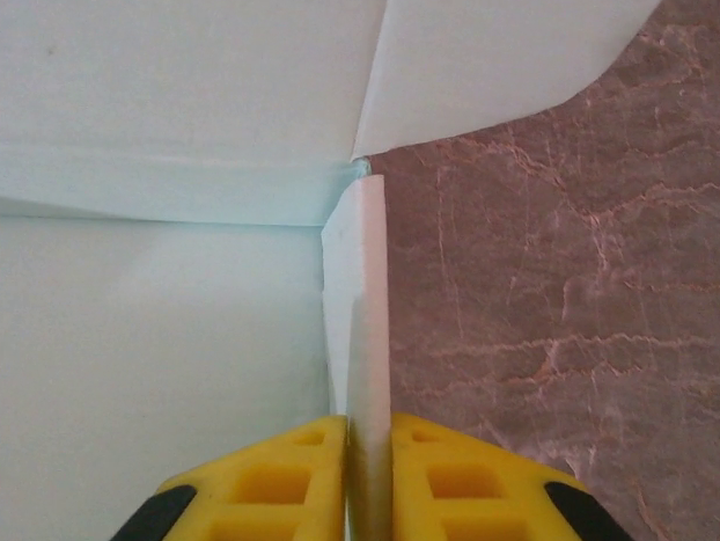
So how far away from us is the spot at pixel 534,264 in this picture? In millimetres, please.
~138 millimetres.
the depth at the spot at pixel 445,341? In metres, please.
~0.128 metres.
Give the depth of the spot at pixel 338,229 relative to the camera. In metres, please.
~0.098 metres.
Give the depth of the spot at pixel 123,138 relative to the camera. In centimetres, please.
~8.1 centimetres.
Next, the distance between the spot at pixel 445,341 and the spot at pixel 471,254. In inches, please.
~1.1 inches.
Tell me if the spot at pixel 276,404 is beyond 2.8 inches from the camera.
Yes.
